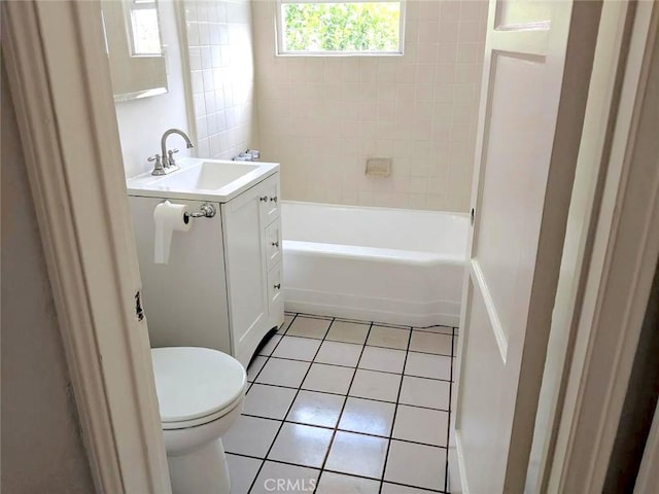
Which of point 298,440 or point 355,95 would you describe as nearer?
point 298,440

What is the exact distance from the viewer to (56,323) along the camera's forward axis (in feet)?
2.56

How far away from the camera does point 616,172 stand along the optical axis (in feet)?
2.29

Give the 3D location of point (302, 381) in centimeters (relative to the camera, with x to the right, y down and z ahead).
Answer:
(-12, 61, 241)

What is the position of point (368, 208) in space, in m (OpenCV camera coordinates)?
(0.26, -0.26, 3.65)

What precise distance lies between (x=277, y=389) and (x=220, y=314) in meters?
0.44

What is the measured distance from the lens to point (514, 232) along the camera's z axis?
41.1 inches

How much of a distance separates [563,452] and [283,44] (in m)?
3.16

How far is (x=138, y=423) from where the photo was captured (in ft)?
3.04

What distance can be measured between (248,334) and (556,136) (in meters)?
1.88

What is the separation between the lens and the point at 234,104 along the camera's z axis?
326 centimetres

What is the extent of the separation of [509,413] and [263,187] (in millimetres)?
1664

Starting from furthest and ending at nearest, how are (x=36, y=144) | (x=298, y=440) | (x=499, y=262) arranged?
(x=298, y=440)
(x=499, y=262)
(x=36, y=144)

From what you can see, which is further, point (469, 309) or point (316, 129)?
point (316, 129)

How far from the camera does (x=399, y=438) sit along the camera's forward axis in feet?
6.76

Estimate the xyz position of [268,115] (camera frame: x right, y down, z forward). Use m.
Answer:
(-0.42, -0.89, 3.61)

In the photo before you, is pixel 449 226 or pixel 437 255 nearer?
pixel 437 255

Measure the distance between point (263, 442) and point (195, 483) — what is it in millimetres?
361

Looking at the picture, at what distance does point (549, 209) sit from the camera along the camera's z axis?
0.80 metres

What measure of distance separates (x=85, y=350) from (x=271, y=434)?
4.65 feet

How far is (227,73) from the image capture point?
3.13 metres

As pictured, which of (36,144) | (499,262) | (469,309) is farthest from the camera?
(469,309)

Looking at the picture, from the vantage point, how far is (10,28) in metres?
0.64
